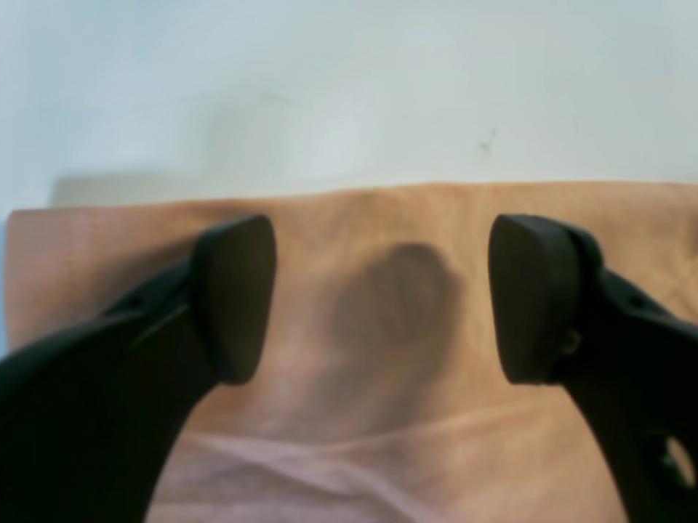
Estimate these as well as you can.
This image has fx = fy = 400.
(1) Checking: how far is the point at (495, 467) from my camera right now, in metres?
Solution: around 0.121 metres
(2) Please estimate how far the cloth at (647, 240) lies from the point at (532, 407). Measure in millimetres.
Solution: around 80 millimetres
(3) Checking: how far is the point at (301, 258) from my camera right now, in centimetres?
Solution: around 13.3 centimetres
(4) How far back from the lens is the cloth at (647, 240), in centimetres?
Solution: around 14.1 centimetres
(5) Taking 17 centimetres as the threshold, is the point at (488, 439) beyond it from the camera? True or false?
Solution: false
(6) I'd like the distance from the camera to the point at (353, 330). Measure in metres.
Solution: around 0.129 metres
